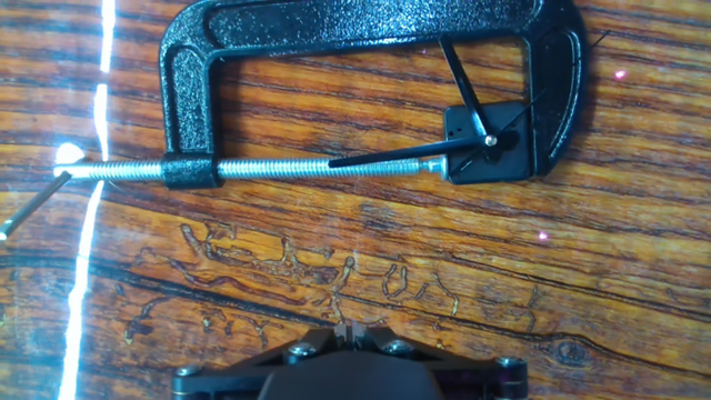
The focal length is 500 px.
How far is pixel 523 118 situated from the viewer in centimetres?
33.1

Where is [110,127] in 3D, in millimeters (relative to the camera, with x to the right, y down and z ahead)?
(-183, -50, 372)

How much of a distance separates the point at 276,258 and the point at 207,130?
0.105 meters

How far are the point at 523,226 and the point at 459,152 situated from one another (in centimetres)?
7.7

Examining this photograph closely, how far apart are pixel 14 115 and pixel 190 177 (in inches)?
6.02

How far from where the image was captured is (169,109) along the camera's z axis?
0.351 metres

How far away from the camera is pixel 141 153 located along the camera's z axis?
37.3 centimetres

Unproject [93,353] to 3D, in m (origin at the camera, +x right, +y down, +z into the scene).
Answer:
(-0.206, 0.123, 0.392)

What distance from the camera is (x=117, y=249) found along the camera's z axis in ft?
1.253

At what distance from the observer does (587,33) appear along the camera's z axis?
0.334 metres

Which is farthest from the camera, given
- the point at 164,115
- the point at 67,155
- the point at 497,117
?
the point at 67,155

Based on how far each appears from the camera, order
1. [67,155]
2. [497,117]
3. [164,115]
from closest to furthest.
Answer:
[497,117]
[164,115]
[67,155]

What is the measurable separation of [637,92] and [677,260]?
0.398ft

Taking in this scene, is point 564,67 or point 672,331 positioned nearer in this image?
point 564,67

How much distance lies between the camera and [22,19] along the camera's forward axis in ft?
1.209

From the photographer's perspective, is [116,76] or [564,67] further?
[116,76]

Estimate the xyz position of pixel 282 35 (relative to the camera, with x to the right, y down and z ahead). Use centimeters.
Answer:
(-5.2, -11.0, 34.4)

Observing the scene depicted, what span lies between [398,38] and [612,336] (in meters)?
0.261

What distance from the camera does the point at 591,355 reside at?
1.200 feet

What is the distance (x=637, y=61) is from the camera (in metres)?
0.344

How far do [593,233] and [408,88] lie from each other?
0.549 feet

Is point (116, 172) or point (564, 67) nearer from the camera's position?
point (564, 67)

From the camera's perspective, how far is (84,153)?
37.6 cm
